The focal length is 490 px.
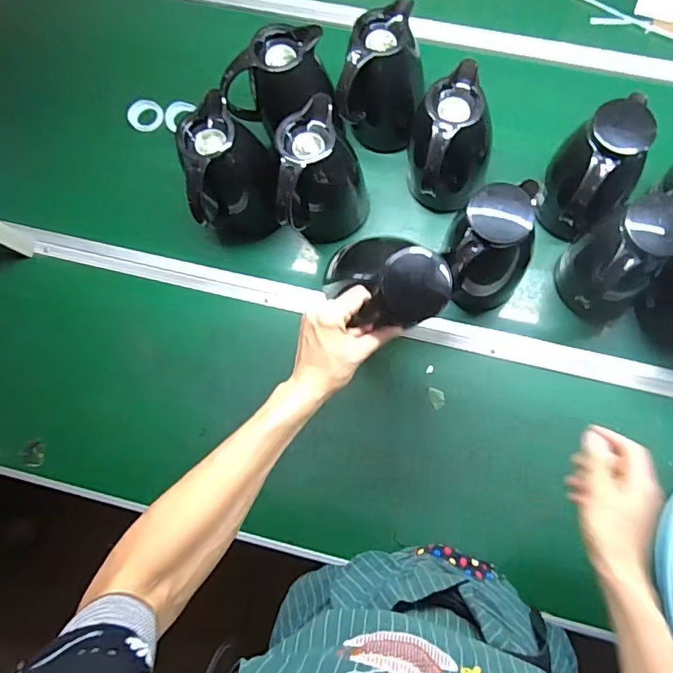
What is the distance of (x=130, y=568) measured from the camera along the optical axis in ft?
1.31

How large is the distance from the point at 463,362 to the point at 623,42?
0.67m

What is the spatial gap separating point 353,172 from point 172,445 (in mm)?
502

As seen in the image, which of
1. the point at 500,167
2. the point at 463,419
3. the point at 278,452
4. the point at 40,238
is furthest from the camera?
the point at 40,238

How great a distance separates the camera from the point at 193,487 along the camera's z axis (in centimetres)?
44.5

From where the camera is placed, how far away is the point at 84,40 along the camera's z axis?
2.730ft

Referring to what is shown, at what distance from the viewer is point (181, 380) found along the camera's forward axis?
81.9cm

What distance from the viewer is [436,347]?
741mm

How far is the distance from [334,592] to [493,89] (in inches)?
28.63

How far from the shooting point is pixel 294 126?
0.66 metres

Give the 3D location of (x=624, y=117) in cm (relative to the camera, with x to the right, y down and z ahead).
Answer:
(36.3, -27.5, 56.1)

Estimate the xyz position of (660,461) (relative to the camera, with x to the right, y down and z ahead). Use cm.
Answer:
(46.2, 17.7, 65.1)

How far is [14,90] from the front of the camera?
30.93 inches

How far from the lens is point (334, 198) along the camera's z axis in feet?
2.35

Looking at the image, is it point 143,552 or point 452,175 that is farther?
point 452,175

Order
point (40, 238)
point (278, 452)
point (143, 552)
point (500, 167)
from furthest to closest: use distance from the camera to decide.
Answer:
1. point (40, 238)
2. point (500, 167)
3. point (278, 452)
4. point (143, 552)

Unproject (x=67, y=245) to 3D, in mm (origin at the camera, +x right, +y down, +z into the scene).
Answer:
(-459, -162, 917)

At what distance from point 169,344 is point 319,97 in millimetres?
443

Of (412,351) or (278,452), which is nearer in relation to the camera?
(278,452)

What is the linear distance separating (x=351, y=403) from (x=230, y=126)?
16.67 inches

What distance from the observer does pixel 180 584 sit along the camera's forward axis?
1.372ft

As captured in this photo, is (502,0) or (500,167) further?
(502,0)

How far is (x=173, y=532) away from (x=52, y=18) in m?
0.80
